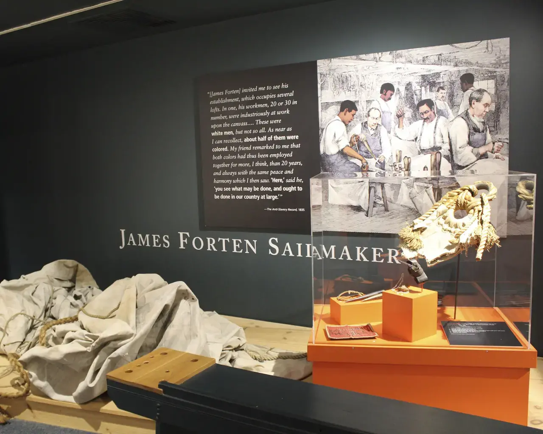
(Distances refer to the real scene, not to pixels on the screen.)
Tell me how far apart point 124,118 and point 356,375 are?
8.93ft

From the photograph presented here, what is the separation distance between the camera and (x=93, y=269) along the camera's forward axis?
4.00 meters

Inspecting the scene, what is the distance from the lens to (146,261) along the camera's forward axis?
12.3 feet

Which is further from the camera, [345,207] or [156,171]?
[156,171]

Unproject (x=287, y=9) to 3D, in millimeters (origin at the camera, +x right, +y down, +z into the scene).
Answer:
(104, -1352, 2975)

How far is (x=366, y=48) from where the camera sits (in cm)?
279

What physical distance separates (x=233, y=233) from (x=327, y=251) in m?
1.22

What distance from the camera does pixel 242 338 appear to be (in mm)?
2736

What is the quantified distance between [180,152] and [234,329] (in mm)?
1433

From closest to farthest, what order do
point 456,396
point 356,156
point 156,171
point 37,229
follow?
point 456,396, point 356,156, point 156,171, point 37,229

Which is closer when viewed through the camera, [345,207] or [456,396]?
[456,396]

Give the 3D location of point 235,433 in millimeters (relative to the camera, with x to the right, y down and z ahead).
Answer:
(-58, 346, 729)

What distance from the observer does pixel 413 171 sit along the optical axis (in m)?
2.73

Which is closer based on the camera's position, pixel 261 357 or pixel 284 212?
pixel 261 357

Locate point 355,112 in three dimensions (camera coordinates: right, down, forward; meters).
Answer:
(0.52, -0.64, 2.82)

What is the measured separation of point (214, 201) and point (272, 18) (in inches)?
52.4

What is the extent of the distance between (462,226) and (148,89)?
2.57m

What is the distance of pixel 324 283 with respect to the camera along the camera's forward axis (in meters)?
2.29

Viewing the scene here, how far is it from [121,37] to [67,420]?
2.70 meters

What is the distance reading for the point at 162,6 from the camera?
2910 mm

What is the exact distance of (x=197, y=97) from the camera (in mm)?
3336

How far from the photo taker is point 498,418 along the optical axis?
1868 millimetres

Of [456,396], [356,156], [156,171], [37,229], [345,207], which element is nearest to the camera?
[456,396]
